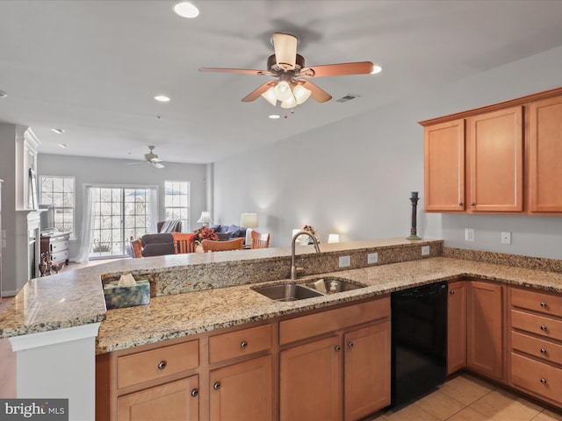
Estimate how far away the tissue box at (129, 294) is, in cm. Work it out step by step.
Opposite edges: (104, 296), (150, 291)
Physical span ≈ 26.0 cm
Apparent span = √((150 - 104)² + (296 - 291)²) = 46 px
Focal length ≈ 320 px
Depth = focal length · physical span / apparent span = 320 · 26.0 / 46 = 180.9 cm
